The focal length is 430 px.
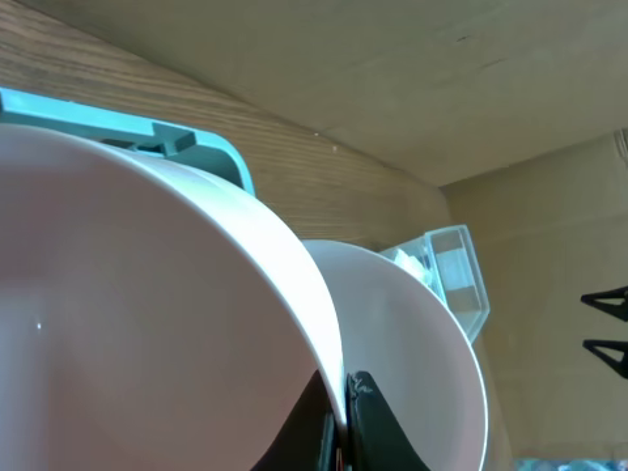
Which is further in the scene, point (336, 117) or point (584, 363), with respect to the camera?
point (584, 363)

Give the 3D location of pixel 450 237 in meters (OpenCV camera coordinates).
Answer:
(0.286, 0.004, 0.870)

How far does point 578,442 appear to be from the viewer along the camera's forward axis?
1065 mm

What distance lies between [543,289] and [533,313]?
7.1cm

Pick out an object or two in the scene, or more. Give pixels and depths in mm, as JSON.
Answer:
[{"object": "plate", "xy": [427, 353], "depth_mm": 222}]

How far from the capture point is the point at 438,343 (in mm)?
219

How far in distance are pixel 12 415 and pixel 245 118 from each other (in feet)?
1.279

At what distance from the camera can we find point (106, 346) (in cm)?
13.3

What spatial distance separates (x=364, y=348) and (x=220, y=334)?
12.3 cm

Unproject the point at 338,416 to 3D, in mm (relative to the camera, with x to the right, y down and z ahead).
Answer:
(4, 30, 70)

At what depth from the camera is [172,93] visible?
38.4 centimetres

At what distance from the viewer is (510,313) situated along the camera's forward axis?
1.156 m

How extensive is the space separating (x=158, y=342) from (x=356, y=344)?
0.127 metres

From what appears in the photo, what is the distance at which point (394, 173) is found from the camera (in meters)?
0.870

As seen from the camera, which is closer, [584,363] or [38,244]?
[38,244]

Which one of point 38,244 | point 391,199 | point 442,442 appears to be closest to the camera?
point 38,244

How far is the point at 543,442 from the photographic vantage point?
3.650 ft

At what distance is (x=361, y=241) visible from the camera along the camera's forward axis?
644mm
